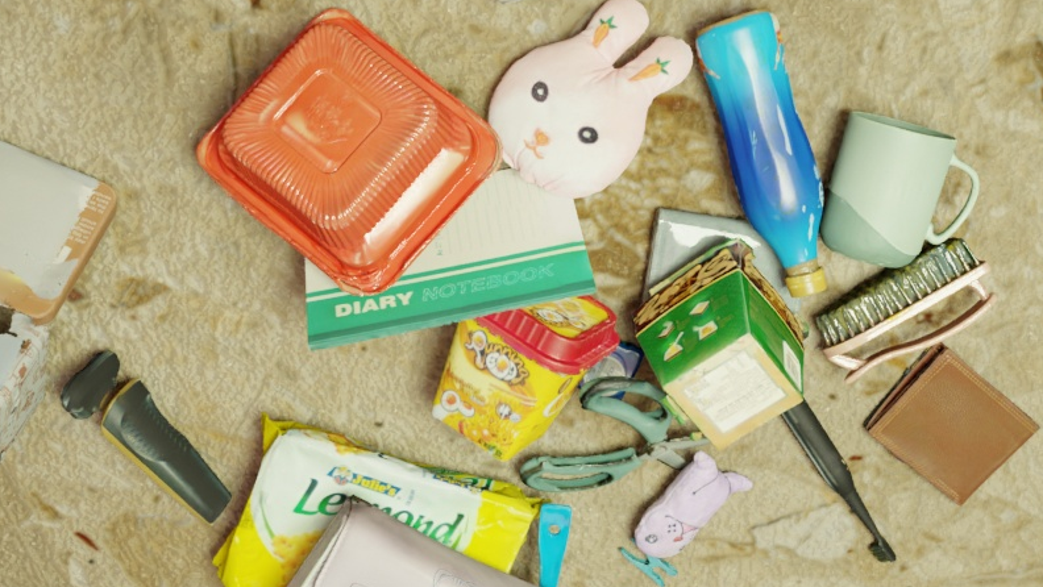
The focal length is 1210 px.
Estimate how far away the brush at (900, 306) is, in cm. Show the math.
Edge pixels: (821, 349), (988, 269)
True size across the line of sight ~ 15.2 cm
Size in pixels = sqrt((988 - 821)**2 + (349 - 269)**2) = 185 px
Distance from the camera = focal length * true size / size in pixels = 1210 * 15.2 / 185 = 99.4 cm
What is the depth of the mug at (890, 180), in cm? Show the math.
Edge pixels: (831, 170), (972, 210)
True size across the line of sight ~ 11.4 cm
Size in pixels = sqrt((972 - 831)**2 + (210 - 170)**2) = 147 px
Distance from the camera = focal length * true size / size in pixels = 1210 * 11.4 / 147 = 93.8 cm
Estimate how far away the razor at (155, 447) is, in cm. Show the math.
Edge pixels: (78, 369), (219, 516)
True size across the line of sight ~ 16.4 cm
Size in pixels = sqrt((219 - 78)**2 + (516 - 369)**2) = 204 px
Distance from the camera = focal length * true size / size in pixels = 1210 * 16.4 / 204 = 97.3 cm
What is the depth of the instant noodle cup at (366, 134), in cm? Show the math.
Edge pixels: (261, 74), (438, 232)
True size across the line of sight ~ 17.0 cm
Size in pixels = sqrt((438 - 261)**2 + (232 - 74)**2) = 237 px
Distance from the camera = focal length * true size / size in pixels = 1210 * 17.0 / 237 = 86.8 cm
